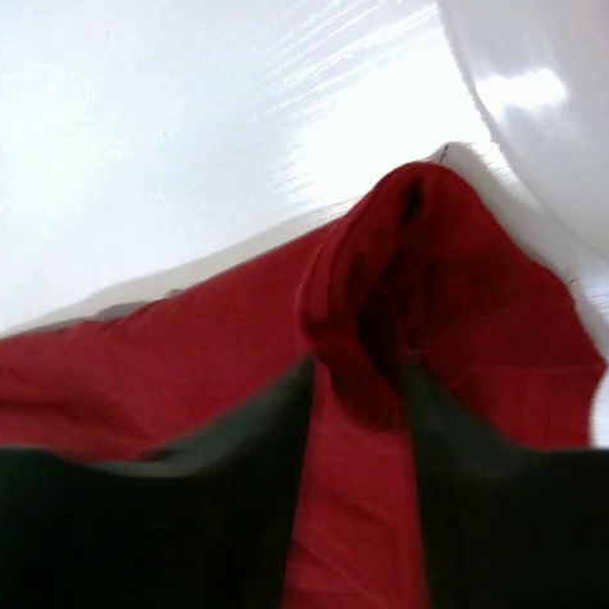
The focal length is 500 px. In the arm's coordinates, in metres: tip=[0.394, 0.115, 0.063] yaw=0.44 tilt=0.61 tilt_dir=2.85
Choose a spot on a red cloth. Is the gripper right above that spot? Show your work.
Red cloth: at (416, 275)
Where the gripper would land: (401, 322)
Error right in the image ≈ 0.003 m
Error up in the image ≈ 0.016 m
Image right, in the arm's axes = (cos(yaw), sin(yaw)) = (cos(0.44), sin(0.44)) = (0.905, 0.426)
Image up, in the arm's axes = (-sin(yaw), cos(yaw)) = (-0.426, 0.905)
Move = error right * image right + error up * image up = 0.003 * (0.905, 0.426) + 0.016 * (-0.426, 0.905) = (-0.004, 0.016) m
Goal = tip + move = (0.394, 0.115) + (-0.004, 0.016) = (0.390, 0.131) m
Length of the move = sqrt((-0.004)^2 + 0.016^2) = 0.016 m
Lined up (within 0.02 m)? 0.016 < 0.02, so yes
